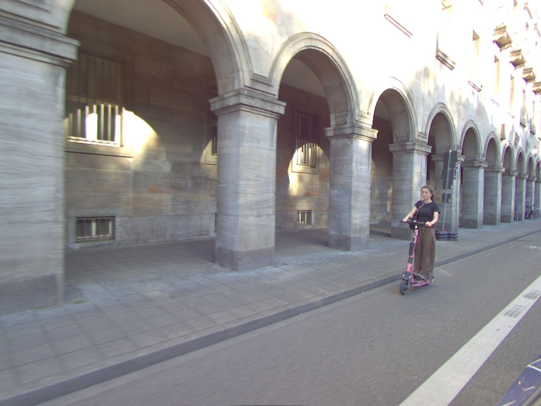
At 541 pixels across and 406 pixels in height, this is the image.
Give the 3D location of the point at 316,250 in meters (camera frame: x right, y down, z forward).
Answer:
(1.11, 1.12, 8.18)

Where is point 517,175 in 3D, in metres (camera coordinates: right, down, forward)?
(17.52, -1.90, 23.89)

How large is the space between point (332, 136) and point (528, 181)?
22.5 meters

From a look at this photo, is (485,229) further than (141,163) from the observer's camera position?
Yes

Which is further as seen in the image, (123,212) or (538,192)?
(538,192)

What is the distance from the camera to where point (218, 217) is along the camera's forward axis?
641 cm

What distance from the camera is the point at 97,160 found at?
7.47 metres

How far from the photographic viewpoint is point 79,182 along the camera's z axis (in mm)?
7242

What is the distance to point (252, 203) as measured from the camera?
614cm

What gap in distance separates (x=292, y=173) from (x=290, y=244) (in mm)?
3759

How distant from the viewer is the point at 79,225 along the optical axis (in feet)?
24.8

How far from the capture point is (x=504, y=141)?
18.8m

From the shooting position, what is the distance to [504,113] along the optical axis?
18.6 meters

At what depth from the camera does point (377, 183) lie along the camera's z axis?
633 inches

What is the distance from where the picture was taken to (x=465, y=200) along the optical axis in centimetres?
1650

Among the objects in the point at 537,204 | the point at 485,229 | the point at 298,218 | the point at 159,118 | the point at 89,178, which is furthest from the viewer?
the point at 537,204

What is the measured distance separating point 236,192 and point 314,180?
7.22 metres

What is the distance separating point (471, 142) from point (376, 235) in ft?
28.0

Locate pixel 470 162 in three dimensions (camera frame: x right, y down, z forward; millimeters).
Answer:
(9640, -1869, 16254)

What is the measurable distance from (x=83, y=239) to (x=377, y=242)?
779cm

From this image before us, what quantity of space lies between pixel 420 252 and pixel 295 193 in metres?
6.46

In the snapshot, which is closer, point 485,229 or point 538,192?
point 485,229

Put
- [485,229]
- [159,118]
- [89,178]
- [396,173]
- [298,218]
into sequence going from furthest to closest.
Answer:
[485,229]
[298,218]
[396,173]
[159,118]
[89,178]
